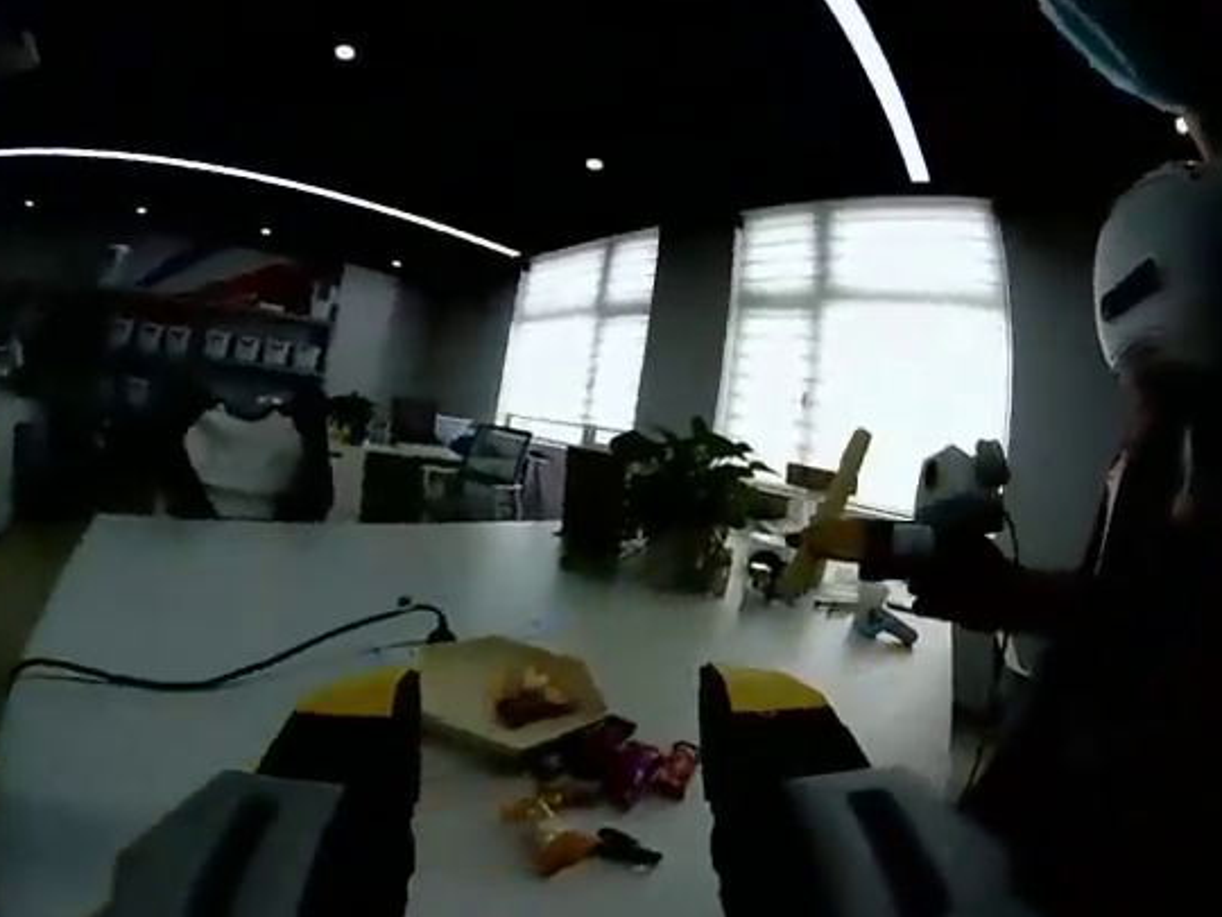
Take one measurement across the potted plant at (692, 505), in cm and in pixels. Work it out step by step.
Physical span ≈ 28.3 cm
Endpoints: (625, 519), (747, 494)
Apparent span = √((747 - 625)² + (519 - 494)²) = 125 px
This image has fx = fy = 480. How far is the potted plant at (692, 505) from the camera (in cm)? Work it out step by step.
Distance from the camera = focal length × physical span / apparent span = 480 × 28.3 / 125 = 108.7 cm
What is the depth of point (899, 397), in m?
1.961
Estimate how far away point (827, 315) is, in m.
2.259
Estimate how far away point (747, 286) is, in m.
2.629
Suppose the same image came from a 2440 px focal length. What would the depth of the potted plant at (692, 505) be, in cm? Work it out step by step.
Distance from the camera = focal length × physical span / apparent span = 2440 × 28.3 / 125 = 552.4 cm
